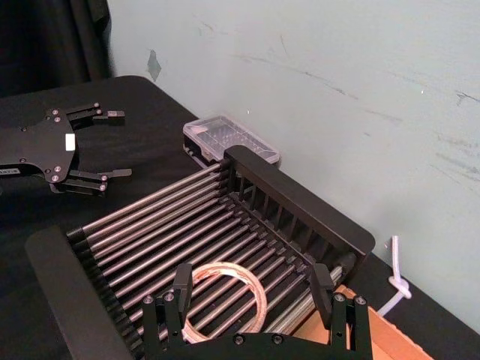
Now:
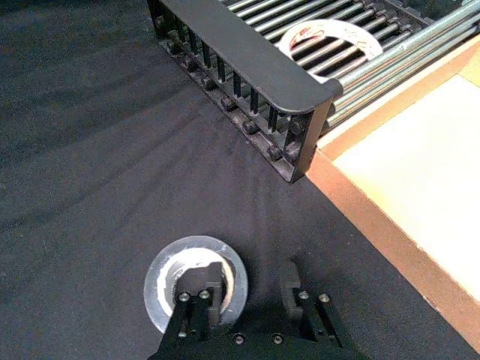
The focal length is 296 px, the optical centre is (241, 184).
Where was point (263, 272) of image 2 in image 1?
out of view
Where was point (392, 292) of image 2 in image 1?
out of view
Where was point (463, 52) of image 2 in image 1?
hidden
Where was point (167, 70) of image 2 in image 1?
hidden
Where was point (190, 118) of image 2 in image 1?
out of view
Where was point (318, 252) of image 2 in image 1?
out of view
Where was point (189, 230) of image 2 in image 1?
out of view
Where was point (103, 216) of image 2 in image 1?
out of view
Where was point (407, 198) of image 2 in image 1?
out of view
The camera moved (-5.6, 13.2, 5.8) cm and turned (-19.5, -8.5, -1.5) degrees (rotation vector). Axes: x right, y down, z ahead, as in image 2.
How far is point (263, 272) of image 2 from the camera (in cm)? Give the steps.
In image 1: out of view, so can't triangulate
Depth by eye ≈ 19.3 cm
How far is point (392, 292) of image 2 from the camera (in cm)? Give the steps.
In image 1: out of view, so can't triangulate
Depth by eye ≈ 18.5 cm
